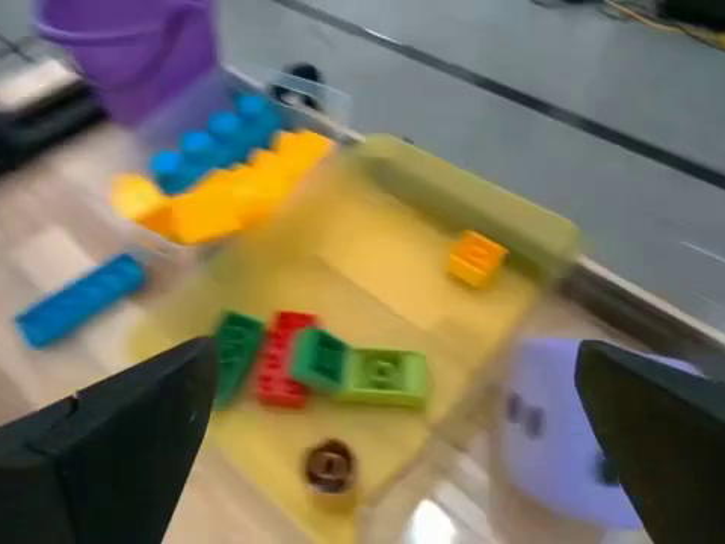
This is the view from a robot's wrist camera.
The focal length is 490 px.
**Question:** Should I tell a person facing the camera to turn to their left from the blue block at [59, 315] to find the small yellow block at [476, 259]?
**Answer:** Yes

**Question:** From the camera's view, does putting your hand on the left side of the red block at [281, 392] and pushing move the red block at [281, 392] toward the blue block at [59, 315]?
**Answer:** No

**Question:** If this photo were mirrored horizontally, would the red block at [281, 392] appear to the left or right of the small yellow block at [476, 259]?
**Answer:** Right

